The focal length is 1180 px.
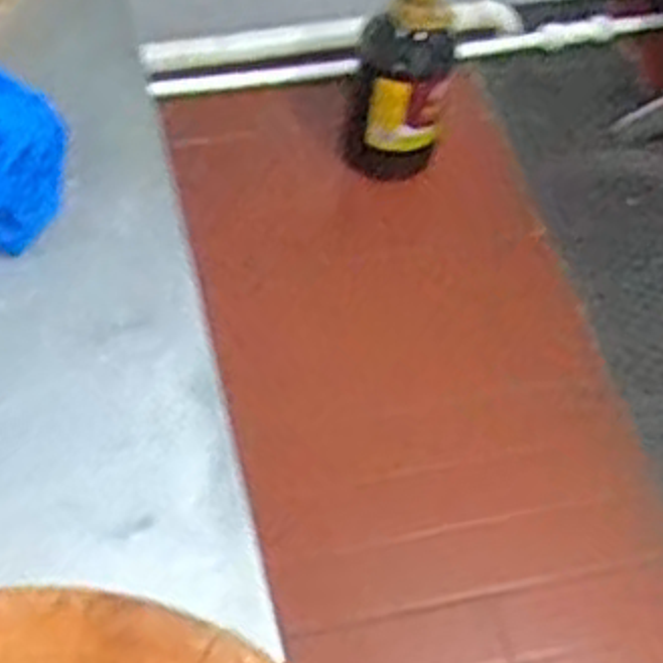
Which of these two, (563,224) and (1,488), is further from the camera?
(563,224)

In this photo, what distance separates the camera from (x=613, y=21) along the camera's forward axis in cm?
244.4

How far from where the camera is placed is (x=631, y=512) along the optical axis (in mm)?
1822

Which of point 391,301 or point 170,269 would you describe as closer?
point 170,269

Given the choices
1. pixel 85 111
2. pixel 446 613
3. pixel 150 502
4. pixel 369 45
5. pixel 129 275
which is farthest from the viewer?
pixel 369 45

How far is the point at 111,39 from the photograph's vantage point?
3.134 feet

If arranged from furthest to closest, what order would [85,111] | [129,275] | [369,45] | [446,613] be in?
[369,45]
[446,613]
[85,111]
[129,275]

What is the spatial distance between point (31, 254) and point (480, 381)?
1160mm

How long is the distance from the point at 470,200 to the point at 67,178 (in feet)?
3.86

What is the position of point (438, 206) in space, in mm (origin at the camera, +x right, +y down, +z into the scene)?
(176, -205, 1968)

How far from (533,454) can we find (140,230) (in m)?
1.15

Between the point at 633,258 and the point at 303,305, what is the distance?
58.1 centimetres

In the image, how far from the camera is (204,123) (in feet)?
6.38

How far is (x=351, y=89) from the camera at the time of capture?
6.304 feet

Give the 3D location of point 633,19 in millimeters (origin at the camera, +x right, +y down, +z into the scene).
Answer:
(602, -620, 2419)

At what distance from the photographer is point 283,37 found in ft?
6.18

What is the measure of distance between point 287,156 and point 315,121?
73 mm

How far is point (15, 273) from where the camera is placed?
2.684ft

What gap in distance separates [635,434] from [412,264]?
17.97 inches

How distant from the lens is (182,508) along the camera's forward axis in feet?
2.42

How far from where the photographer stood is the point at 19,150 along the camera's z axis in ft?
2.74

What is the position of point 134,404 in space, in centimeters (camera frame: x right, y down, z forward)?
(-13.0, 4.8, 77.3)

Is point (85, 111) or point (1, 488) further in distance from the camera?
point (85, 111)
